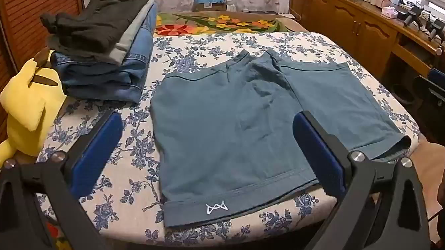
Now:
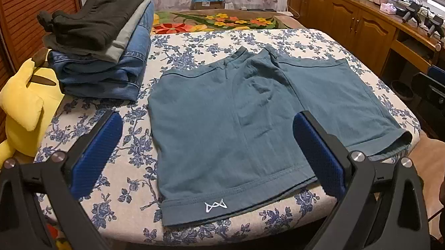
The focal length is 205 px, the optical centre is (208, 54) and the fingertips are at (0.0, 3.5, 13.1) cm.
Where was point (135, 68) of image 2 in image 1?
[138, 71]
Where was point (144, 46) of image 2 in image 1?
[147, 49]
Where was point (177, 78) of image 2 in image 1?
[179, 80]
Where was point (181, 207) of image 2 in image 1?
[182, 209]
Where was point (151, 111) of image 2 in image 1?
[153, 113]
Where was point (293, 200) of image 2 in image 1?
[292, 203]
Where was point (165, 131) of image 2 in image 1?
[167, 134]
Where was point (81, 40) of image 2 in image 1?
[85, 42]
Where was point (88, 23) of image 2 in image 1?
[92, 25]
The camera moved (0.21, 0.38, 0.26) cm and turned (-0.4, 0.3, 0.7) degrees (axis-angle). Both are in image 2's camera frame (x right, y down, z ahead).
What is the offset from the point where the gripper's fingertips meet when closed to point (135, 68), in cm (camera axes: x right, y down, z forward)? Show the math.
Same point in image 1: (138, 71)
Lens distortion: small
Without the rotation = (138, 71) rotated by (0.4, -0.3, -0.7) degrees = (137, 70)
Shift in x = 137 - 135 = 2 px, too small to triangulate
Estimated depth: about 32.4 cm
Right of the camera: about -12.0 cm
Down from the camera: about 2.4 cm
Offset = (right, down, depth) - fingertips = (-12.0, 2.4, 32.4) - (0.0, 3.5, 13.1) = (-12.0, -1.1, 19.3) cm
Between the fingers? no
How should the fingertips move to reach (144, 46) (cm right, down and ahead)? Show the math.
Same point in image 1: (147, 49)
Lens distortion: small
Without the rotation = (147, 49) rotated by (0.4, -0.3, -0.7) degrees = (146, 48)
Shift in x = 146 - 144 = 2 px, too small to triangulate
Estimated depth: about 35.7 cm
Right of the camera: about -11.4 cm
Down from the camera: about -1.4 cm
Offset = (right, down, depth) - fingertips = (-11.4, -1.4, 35.7) - (0.0, 3.5, 13.1) = (-11.4, -4.9, 22.6) cm
Between the fingers? no
